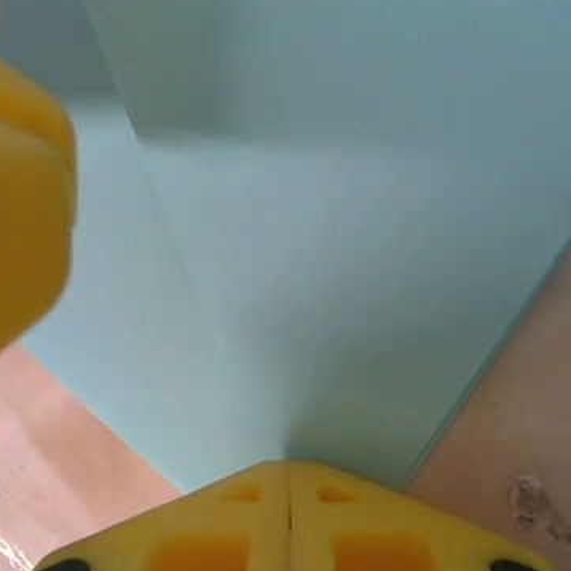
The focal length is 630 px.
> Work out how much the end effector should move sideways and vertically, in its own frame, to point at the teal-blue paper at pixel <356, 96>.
Shift 0.3 in to the right and 2.2 in up.
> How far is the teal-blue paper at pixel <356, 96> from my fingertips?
Something like 2.3 in.
